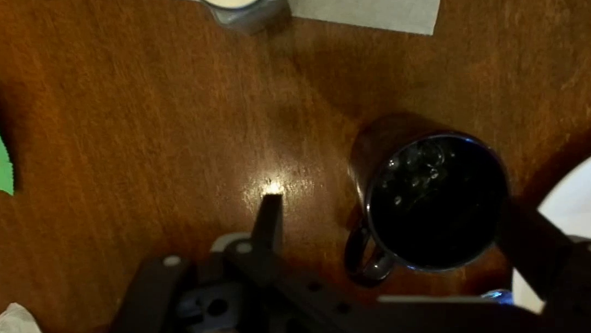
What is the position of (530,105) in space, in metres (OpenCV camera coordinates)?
(0.179, -0.047, 0.299)

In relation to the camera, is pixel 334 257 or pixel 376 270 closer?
pixel 376 270

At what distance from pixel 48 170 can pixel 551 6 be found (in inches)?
15.57

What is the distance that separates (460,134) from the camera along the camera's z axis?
21.0 cm

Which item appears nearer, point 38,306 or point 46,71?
point 46,71

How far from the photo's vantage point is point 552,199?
0.947 ft

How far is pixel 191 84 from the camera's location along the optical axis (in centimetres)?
30.3

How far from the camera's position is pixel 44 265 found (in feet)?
1.112

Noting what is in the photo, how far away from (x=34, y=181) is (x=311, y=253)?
0.738 feet

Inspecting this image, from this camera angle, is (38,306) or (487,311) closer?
(487,311)

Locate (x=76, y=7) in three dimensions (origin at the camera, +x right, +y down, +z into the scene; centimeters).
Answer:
(-15.5, -11.3, 29.2)

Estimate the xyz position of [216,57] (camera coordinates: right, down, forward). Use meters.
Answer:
(-0.058, -0.080, 0.298)

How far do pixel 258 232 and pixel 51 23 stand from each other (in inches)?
10.36

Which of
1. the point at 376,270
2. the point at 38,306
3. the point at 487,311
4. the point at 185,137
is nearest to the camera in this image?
the point at 487,311

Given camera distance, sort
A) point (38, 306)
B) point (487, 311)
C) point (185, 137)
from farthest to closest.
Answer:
1. point (38, 306)
2. point (185, 137)
3. point (487, 311)

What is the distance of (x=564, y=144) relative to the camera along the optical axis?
306 millimetres

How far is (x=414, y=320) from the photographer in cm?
8.6

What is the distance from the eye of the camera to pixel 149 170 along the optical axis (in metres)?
0.319

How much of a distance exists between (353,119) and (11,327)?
1.062 feet

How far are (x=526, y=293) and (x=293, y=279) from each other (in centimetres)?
29.8

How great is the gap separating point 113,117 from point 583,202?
14.47 inches

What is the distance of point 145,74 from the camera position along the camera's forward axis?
30.2 cm

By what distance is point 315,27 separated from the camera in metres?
0.290
